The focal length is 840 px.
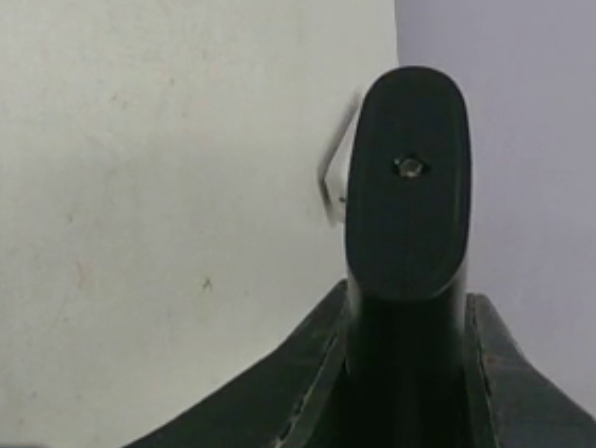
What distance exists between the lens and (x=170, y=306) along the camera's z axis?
40.1 centimetres

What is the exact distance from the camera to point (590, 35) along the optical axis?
0.769 metres

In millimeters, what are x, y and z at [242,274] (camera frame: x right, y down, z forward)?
(-29, 28, 471)

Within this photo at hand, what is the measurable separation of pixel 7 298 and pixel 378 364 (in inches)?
9.21

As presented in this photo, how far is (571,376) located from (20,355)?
2.059ft

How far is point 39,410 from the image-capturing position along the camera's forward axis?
12.43 inches

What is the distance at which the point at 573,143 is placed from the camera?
0.785 meters

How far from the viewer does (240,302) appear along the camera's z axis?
46.7 centimetres

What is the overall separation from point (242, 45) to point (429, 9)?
1.300ft

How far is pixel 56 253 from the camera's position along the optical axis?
32.7cm

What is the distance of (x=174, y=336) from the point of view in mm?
404

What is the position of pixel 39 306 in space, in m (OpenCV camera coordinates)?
(-0.091, 0.029, 0.317)

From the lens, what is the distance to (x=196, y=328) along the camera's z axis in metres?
0.422

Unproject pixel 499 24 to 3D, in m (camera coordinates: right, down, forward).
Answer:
(0.198, -0.197, 0.801)

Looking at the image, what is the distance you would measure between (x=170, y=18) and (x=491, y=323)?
1.060 ft

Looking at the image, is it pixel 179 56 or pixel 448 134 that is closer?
pixel 448 134

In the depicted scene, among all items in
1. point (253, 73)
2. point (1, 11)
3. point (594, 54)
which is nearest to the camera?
point (1, 11)

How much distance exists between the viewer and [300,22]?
0.569m

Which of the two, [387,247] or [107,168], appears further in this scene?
[107,168]

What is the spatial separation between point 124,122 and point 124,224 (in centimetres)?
4.3

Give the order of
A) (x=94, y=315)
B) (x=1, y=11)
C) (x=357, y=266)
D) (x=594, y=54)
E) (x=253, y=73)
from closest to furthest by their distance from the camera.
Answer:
(x=357, y=266)
(x=1, y=11)
(x=94, y=315)
(x=253, y=73)
(x=594, y=54)

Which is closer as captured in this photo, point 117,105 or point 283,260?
point 117,105

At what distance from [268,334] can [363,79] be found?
0.277 meters
